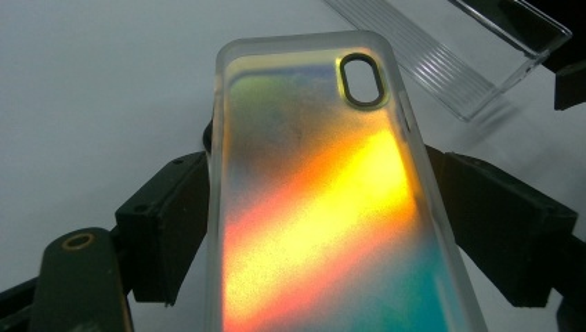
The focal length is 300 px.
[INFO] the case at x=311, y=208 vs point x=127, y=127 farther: Point x=127, y=127.
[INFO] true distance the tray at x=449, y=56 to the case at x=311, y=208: 12.8 in.
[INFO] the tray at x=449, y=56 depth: 13.0 in.
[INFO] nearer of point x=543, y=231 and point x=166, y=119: Point x=543, y=231.
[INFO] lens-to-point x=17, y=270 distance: 4.8 in.
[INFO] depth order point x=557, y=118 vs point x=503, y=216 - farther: Point x=557, y=118.
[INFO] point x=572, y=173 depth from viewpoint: 10.6 in.
